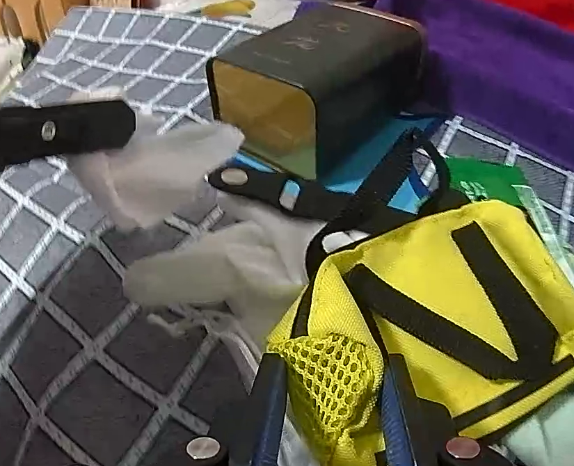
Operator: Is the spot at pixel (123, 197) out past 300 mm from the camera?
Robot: No.
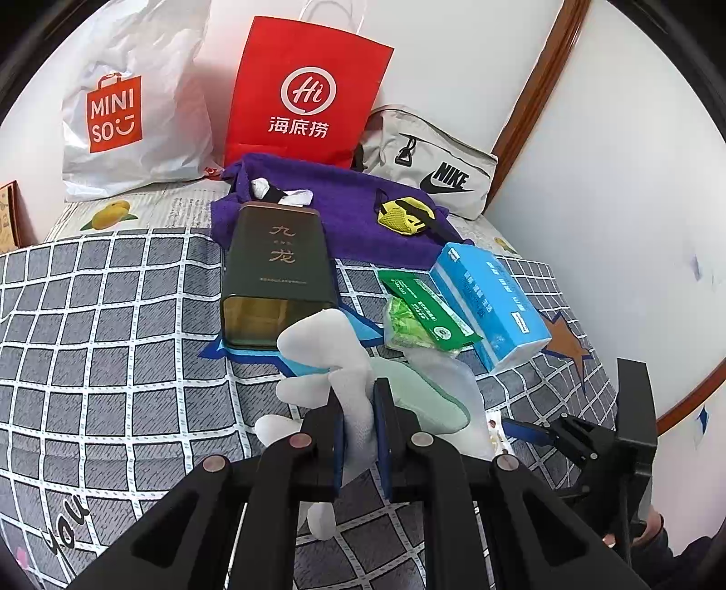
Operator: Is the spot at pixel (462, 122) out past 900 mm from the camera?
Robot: No.
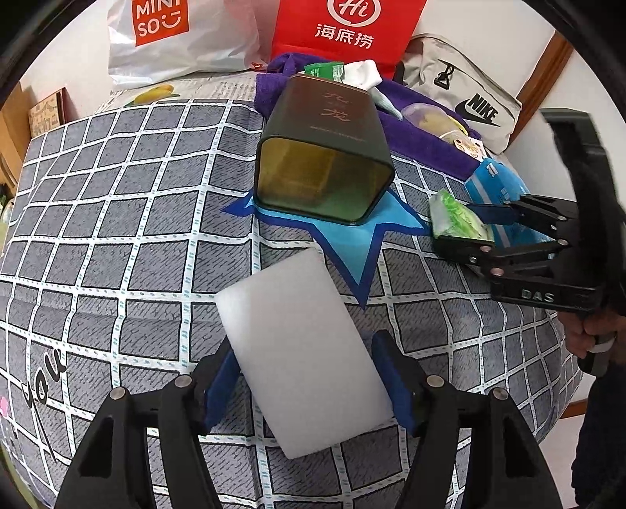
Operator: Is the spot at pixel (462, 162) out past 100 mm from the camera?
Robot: Yes.
